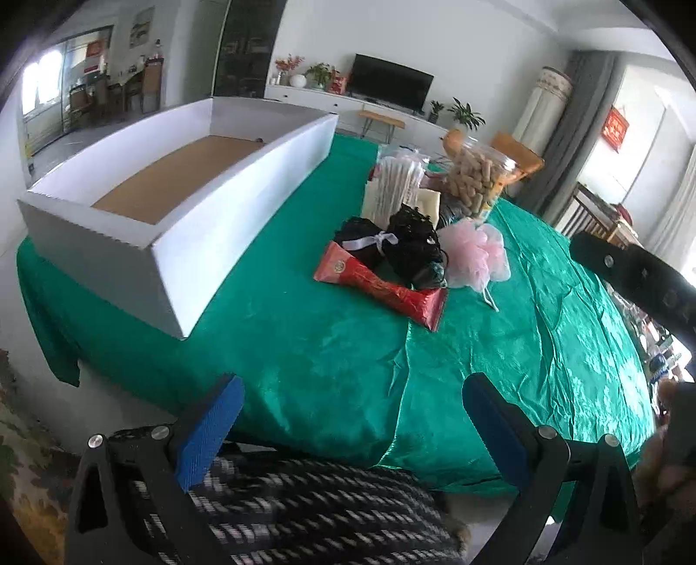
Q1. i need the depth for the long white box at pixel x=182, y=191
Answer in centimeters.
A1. About 31.5 cm.

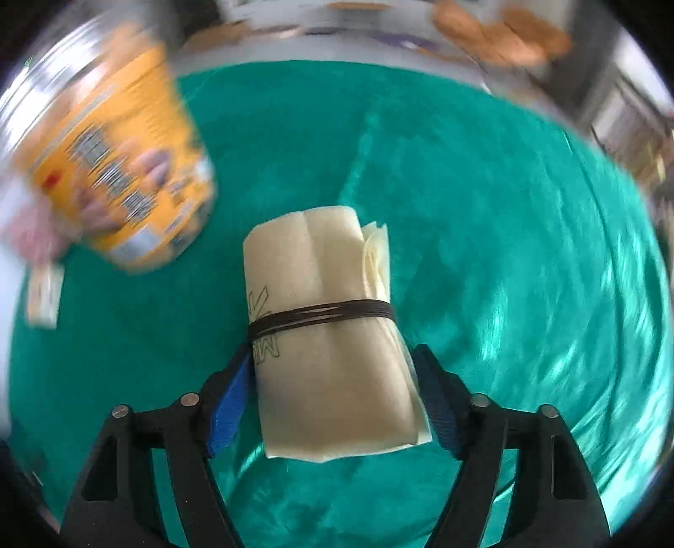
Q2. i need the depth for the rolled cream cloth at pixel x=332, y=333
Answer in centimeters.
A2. About 10.2 cm.

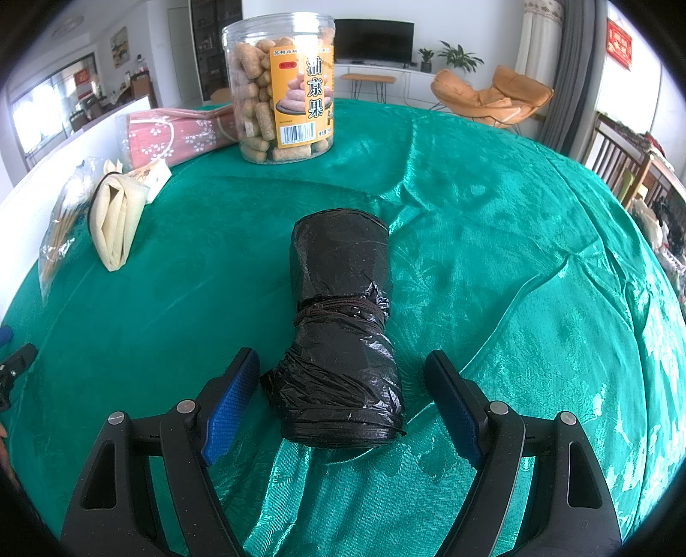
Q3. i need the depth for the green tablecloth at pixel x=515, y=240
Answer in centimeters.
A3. About 17.5 cm.

